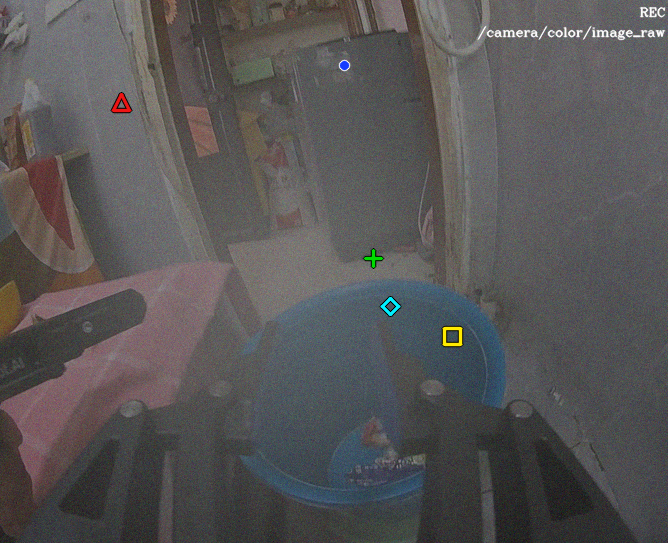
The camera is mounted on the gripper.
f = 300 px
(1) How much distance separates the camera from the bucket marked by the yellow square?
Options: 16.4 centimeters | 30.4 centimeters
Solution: 30.4 centimeters
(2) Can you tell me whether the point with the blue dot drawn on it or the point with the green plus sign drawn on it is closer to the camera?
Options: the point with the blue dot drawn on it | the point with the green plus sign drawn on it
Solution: the point with the blue dot drawn on it
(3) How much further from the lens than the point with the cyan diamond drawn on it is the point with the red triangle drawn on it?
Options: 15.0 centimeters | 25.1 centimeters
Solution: 15.0 centimeters
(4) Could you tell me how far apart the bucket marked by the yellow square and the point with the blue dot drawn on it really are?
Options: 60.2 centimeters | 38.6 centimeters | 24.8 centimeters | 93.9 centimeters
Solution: 93.9 centimeters
